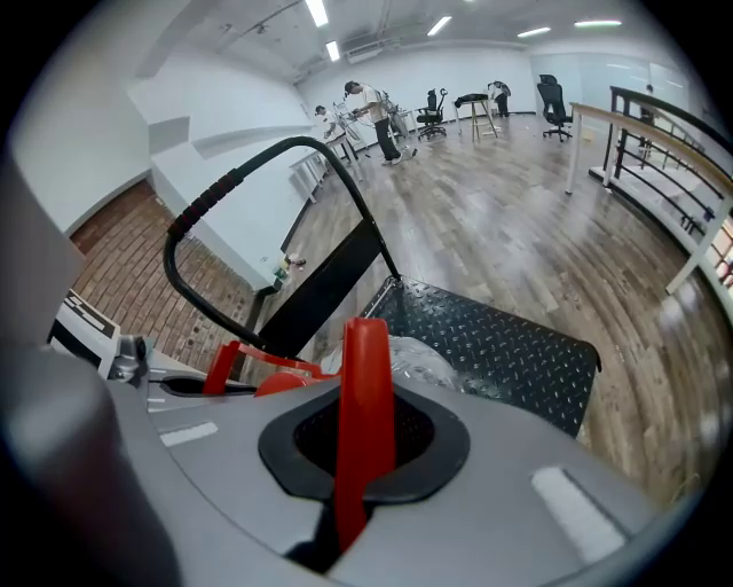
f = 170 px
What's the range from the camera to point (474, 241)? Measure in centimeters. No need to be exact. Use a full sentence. The depth of point (474, 241) is 93 cm.
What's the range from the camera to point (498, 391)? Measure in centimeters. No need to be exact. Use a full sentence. The depth of point (498, 391) is 38 cm.
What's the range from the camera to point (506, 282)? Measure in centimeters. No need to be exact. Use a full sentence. The depth of point (506, 282) is 71 cm.
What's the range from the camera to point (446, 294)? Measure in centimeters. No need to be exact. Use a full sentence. The depth of point (446, 294) is 63 cm.
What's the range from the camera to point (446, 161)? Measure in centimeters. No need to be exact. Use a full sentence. The depth of point (446, 161) is 186 cm.
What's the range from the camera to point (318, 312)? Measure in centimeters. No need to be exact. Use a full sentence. The depth of point (318, 312) is 48 cm.
